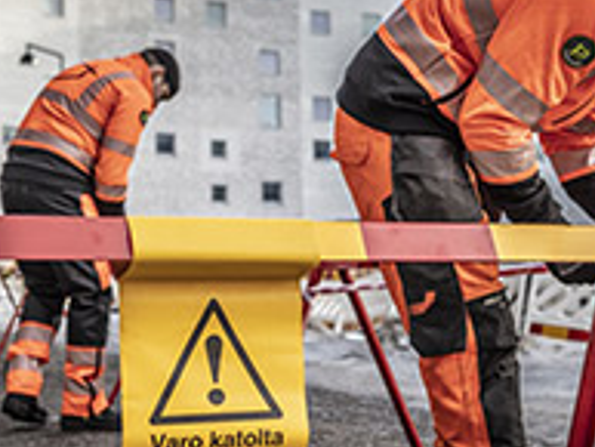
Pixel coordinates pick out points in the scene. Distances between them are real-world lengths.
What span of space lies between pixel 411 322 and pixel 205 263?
0.76 metres

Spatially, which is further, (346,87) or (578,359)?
(578,359)

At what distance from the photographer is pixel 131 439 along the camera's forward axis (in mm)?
2287

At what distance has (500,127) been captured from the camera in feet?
8.95

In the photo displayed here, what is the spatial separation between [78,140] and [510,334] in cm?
342

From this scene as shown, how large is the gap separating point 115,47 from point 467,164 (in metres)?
47.4

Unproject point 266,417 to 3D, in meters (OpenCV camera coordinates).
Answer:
(-0.07, 0.43, 2.45)

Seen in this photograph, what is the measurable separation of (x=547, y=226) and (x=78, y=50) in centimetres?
4689

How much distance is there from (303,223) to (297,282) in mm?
191

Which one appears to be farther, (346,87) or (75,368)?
(75,368)

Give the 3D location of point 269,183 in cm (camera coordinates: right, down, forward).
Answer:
(-131, -186, 5245)

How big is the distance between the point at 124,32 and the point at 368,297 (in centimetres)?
3706

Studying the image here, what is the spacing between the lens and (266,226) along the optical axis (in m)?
2.30

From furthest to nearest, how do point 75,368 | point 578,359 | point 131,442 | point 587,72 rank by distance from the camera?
point 578,359 > point 75,368 > point 587,72 > point 131,442

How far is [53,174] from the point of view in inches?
226

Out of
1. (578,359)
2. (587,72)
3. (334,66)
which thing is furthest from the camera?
(334,66)

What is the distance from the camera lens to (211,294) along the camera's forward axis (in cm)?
236

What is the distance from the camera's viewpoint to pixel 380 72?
2.99 meters

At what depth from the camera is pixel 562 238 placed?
2.53 meters

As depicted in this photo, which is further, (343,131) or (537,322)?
(537,322)

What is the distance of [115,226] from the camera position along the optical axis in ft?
7.12

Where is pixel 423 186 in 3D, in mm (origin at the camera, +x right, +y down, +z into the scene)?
(327, -95, 2912)

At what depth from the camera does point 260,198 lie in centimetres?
5221
